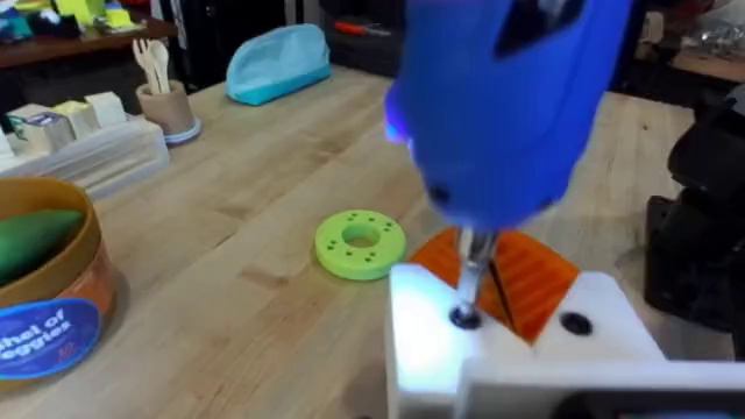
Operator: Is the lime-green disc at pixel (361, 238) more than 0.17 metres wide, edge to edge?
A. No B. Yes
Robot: A.
